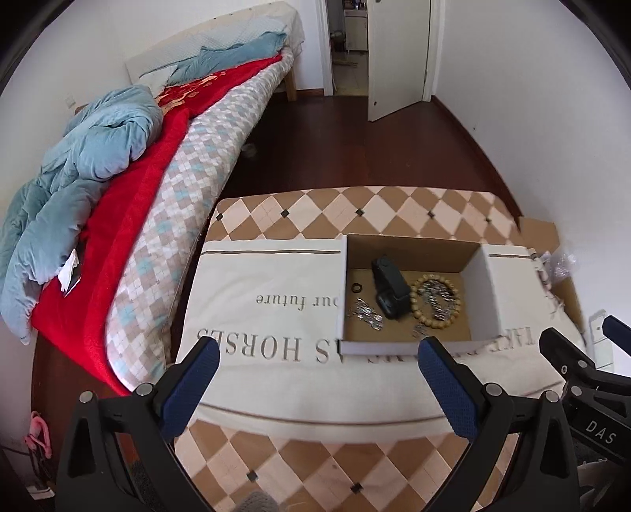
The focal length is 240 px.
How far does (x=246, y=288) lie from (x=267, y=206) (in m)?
0.15

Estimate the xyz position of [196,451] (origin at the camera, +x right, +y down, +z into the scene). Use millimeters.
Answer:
(-153, 234, 211)

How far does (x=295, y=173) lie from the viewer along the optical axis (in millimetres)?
1146

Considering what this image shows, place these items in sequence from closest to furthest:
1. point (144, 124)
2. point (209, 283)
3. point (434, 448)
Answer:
point (434, 448)
point (209, 283)
point (144, 124)

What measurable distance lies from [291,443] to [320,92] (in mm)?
2256

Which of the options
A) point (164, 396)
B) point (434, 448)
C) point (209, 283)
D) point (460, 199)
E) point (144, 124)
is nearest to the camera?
point (164, 396)

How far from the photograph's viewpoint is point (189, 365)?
82mm

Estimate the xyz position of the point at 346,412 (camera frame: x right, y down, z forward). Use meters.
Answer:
(0.032, 0.164, 0.237)

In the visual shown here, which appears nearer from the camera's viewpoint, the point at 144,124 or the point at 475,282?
the point at 475,282

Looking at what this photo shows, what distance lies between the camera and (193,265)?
0.45 metres

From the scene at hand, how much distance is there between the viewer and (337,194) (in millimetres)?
403

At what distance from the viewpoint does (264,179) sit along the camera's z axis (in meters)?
1.15

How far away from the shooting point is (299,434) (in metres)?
0.23

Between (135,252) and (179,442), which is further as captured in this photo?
(135,252)

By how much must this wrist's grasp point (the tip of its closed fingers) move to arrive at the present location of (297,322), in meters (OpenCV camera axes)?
(-0.025, 0.035, 0.167)

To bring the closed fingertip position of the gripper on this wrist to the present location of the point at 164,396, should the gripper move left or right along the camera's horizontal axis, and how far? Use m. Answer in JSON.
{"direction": "left", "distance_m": 0.052}

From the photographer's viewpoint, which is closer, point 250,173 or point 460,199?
point 460,199

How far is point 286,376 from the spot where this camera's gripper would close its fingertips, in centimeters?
16.7

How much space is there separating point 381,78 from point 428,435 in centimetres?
172.9

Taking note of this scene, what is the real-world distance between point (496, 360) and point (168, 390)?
1.148 feet

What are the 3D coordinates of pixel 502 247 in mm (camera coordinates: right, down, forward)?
(318, -33, 326)

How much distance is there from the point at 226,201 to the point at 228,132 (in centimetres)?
33.2

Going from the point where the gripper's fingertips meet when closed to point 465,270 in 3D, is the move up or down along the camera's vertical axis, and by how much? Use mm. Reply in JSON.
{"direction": "up", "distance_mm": 30}

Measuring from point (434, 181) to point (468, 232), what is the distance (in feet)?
2.88

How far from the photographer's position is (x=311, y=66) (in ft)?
4.83

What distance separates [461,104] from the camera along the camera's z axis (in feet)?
3.89

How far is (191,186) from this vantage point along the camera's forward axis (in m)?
0.46
